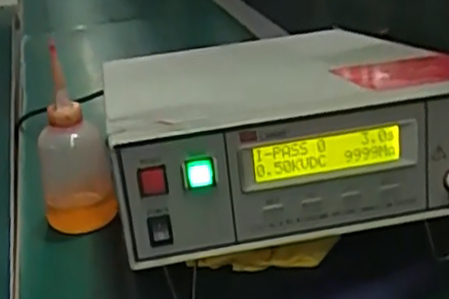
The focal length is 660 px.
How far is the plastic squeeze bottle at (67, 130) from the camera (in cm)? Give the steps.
Opposite edges: (51, 39), (73, 234)
Actual size ~ 18.0 cm
Size in pixels = sqrt((73 - 51)**2 + (234 - 39)**2) = 196 px
Depth = focal length * actual size / size in pixels = 660 * 18.0 / 196 = 60.6 cm
